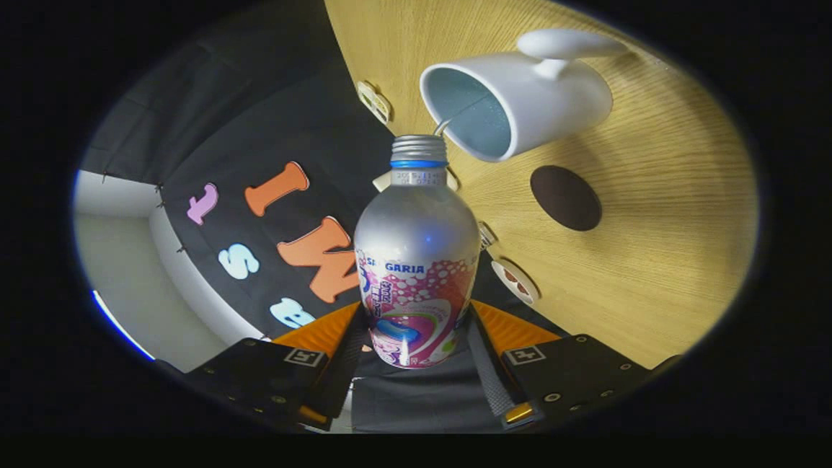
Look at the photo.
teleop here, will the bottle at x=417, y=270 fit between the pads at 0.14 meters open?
Yes.
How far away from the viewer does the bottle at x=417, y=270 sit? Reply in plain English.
Seen from the camera, the bottle at x=417, y=270 lies at a depth of 9.4 centimeters.
